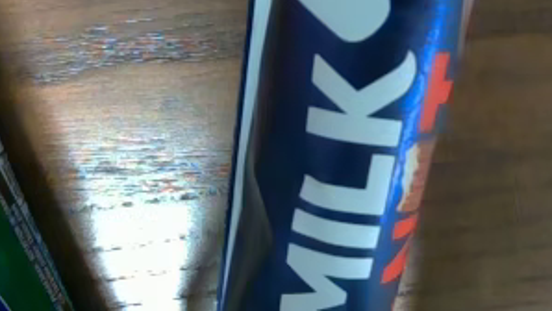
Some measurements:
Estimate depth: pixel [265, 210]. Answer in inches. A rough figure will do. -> 3 in
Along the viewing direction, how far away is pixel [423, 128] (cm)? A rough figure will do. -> 6 cm
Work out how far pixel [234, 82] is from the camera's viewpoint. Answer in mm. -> 88 mm
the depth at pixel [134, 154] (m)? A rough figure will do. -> 0.09 m
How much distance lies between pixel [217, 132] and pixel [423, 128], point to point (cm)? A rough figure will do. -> 4 cm
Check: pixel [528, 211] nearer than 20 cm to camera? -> Yes
